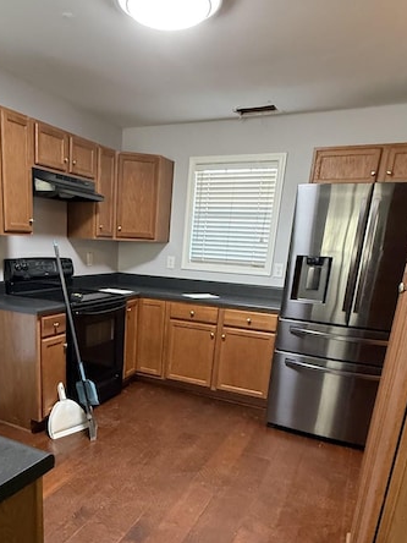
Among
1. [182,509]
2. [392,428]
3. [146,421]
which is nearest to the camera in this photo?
[392,428]

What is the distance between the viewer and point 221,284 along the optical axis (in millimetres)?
4202

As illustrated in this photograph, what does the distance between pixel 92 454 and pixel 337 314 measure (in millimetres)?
1881

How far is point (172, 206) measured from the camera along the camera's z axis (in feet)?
14.4

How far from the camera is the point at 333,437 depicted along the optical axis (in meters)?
2.99

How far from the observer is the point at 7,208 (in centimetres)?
278

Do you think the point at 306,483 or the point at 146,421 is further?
the point at 146,421

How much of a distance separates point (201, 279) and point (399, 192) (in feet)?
6.37

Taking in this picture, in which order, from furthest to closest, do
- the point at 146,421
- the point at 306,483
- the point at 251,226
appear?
1. the point at 251,226
2. the point at 146,421
3. the point at 306,483

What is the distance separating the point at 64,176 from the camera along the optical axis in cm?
321

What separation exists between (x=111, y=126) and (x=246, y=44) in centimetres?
208

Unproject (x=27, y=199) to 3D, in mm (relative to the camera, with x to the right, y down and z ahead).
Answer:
(-1246, -480, 2943)

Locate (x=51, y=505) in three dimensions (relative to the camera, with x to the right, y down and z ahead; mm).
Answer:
(-777, 1201, 1865)

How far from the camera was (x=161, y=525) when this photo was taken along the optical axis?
1.83m

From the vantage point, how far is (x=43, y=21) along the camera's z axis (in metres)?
2.44

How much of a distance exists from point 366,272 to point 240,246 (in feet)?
4.80

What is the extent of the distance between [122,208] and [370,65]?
2.09 m

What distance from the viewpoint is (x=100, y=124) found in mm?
4268

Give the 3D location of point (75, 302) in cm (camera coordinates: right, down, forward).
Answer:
(-95, 24, 299)

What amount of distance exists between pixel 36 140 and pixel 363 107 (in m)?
2.52

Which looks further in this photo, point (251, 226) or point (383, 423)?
point (251, 226)

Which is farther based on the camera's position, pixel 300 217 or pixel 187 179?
pixel 187 179

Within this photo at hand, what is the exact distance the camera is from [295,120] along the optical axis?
402 centimetres
